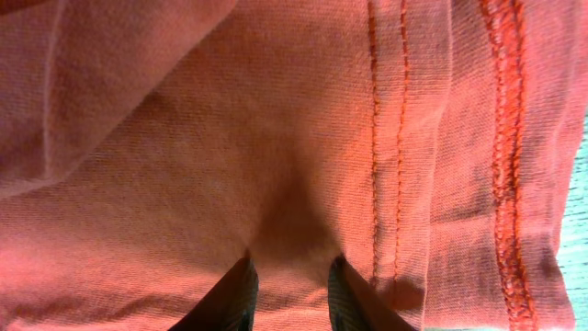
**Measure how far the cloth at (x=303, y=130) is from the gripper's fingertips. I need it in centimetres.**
approximately 5 cm

